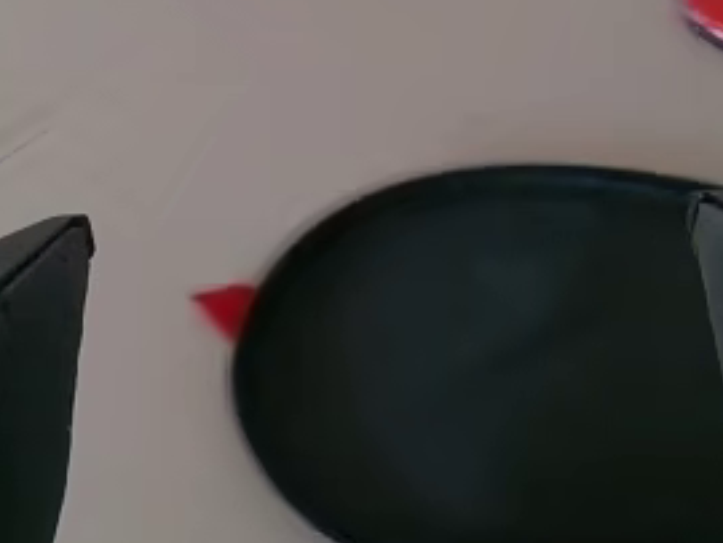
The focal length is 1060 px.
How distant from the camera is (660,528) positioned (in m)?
0.285

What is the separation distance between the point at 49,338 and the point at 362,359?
243mm

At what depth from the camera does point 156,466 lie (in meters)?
0.328

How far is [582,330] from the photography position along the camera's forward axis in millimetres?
344

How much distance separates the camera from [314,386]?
34.1cm

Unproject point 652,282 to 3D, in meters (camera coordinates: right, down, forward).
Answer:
(0.096, 0.003, 0.355)

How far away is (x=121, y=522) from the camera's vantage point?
0.312 metres

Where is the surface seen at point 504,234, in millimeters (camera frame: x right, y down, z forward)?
(51, -14, 384)

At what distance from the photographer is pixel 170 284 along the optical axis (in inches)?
15.59

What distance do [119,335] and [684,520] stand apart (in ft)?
0.652

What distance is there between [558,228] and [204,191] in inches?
5.87

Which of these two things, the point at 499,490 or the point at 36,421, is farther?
the point at 499,490

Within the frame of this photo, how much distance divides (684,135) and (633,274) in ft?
0.325

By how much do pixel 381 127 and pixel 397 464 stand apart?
7.45 inches

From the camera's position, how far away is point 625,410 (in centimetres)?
31.8

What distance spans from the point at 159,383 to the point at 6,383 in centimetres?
26.4

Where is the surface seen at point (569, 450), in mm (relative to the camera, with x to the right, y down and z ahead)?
(59, 51, 310)

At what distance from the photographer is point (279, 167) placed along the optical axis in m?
0.448

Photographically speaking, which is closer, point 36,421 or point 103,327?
point 36,421

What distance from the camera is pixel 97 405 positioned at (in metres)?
0.352

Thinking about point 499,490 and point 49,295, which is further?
point 499,490
